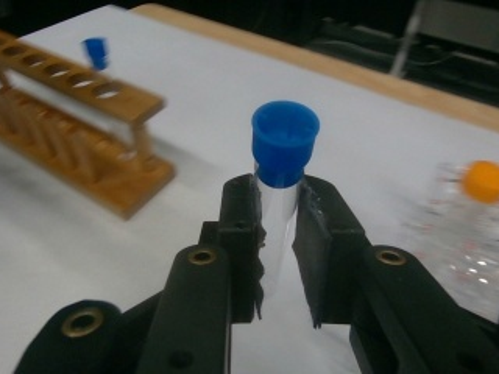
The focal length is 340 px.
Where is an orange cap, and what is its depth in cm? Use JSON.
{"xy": [487, 181], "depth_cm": 16.1}
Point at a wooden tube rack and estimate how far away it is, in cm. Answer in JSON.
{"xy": [113, 169], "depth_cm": 30.8}
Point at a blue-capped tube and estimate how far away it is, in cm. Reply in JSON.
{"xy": [286, 122], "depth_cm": 7.2}
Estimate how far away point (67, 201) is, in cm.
29.9
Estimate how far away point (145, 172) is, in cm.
30.6
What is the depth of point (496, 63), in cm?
182.3
